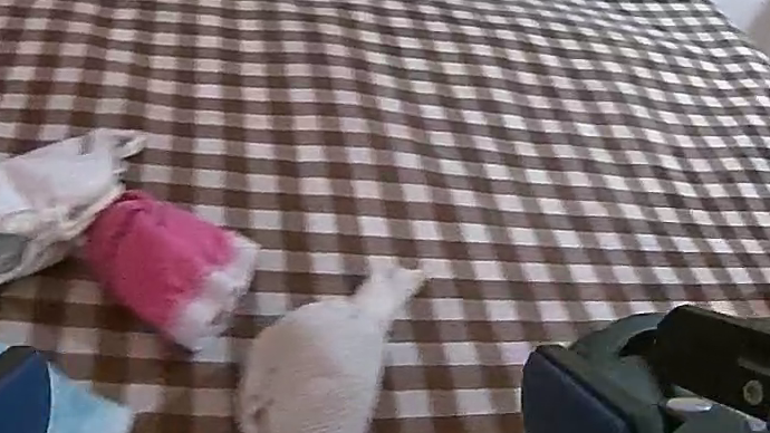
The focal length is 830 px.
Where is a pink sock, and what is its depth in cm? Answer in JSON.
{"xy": [164, 262], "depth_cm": 36.3}
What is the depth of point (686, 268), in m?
0.472
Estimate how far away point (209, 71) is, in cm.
55.4
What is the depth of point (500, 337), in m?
0.406
